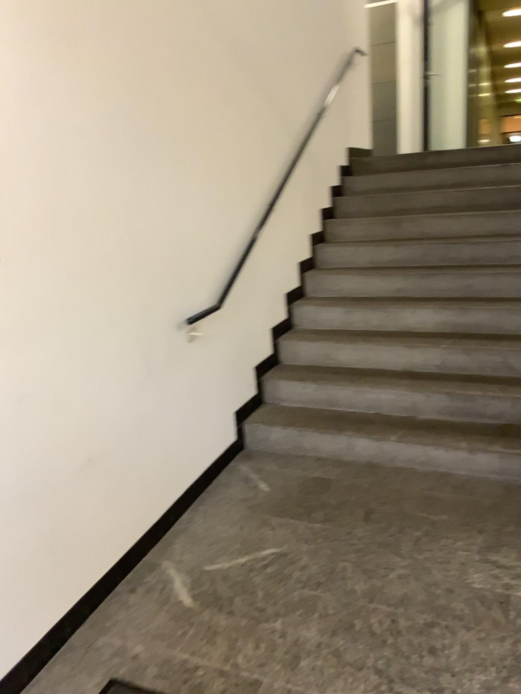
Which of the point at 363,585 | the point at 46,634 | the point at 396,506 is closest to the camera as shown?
the point at 46,634

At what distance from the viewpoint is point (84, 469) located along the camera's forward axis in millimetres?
1990

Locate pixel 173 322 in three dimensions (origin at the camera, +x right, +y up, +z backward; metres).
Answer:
(-0.38, 0.07, -2.52)

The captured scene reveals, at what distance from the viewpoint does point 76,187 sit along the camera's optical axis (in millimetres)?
1900

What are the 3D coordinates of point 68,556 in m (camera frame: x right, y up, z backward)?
(-0.64, -0.73, -1.93)

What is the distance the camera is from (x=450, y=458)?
278 centimetres

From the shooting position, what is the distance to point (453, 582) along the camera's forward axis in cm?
205

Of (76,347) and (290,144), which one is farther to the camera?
(290,144)

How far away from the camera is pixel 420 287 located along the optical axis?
12.6 ft

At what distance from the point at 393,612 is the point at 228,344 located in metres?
1.55

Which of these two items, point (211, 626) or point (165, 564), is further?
point (165, 564)

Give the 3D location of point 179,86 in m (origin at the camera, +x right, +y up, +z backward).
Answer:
(-0.35, 1.09, -2.48)

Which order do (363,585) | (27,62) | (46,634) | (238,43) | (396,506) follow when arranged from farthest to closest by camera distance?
(238,43)
(396,506)
(363,585)
(46,634)
(27,62)

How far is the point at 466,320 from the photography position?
3.46 m

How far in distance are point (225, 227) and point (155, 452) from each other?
1.21 meters

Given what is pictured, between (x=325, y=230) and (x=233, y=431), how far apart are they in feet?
7.27

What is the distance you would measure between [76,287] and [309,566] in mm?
1349

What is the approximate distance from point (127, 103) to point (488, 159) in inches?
144

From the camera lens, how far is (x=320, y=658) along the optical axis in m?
1.77

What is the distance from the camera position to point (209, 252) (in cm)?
280

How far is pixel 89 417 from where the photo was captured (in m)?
2.01

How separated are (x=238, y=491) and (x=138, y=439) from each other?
0.70 metres

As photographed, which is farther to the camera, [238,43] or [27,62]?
[238,43]
